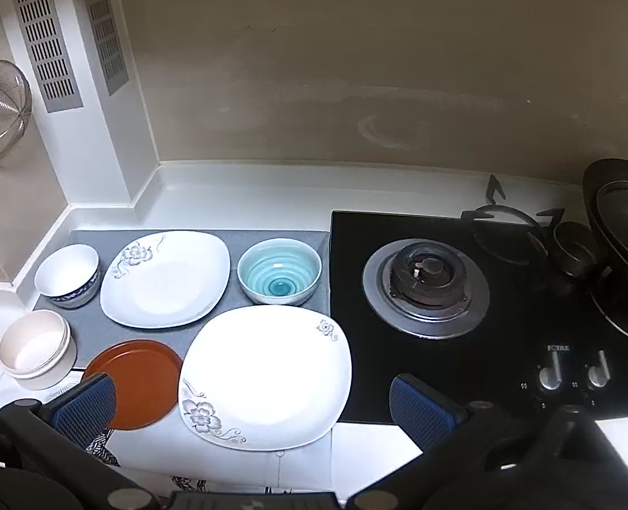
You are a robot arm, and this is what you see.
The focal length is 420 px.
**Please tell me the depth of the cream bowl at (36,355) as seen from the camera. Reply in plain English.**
I'd say 20.7 inches.

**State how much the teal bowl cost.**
Can't tell from the photo

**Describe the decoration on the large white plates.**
Grey floral designs

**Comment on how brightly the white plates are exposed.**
The white plates look very bright, with little surface detail visible in their centres.

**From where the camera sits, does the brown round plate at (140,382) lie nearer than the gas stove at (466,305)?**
yes

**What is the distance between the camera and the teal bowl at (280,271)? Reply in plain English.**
It's roughly 26.0 inches from the lens.

